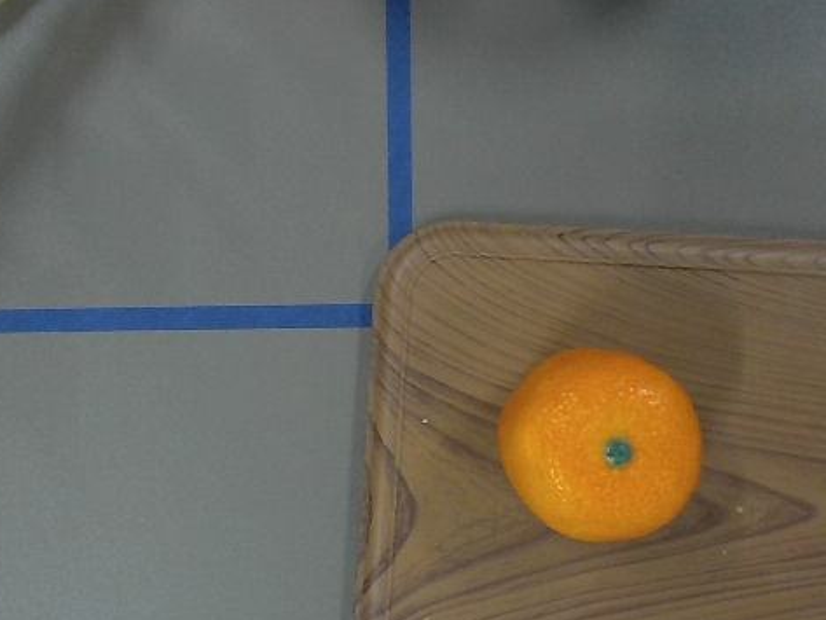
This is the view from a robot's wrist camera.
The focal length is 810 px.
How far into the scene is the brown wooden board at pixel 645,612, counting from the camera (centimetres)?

~33.1 cm

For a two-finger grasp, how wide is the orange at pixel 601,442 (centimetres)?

~7.1 cm

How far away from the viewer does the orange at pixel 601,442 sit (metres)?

~0.282 m

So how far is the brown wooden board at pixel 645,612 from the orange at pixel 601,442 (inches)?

~3.7 in

